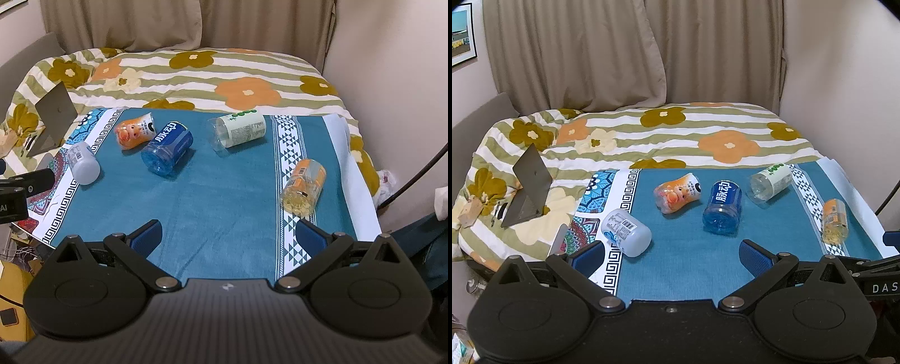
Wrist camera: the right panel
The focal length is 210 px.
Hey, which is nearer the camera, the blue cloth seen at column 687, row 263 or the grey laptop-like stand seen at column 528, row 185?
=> blue cloth
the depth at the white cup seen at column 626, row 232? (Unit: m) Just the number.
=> 0.327
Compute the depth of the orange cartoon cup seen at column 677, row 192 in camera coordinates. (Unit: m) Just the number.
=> 0.395
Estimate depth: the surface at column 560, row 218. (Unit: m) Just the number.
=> 0.667
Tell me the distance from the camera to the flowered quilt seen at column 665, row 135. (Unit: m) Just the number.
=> 1.026
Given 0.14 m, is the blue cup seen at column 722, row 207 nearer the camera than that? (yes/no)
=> no
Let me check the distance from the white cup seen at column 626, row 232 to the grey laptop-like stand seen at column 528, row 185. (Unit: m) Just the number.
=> 0.540
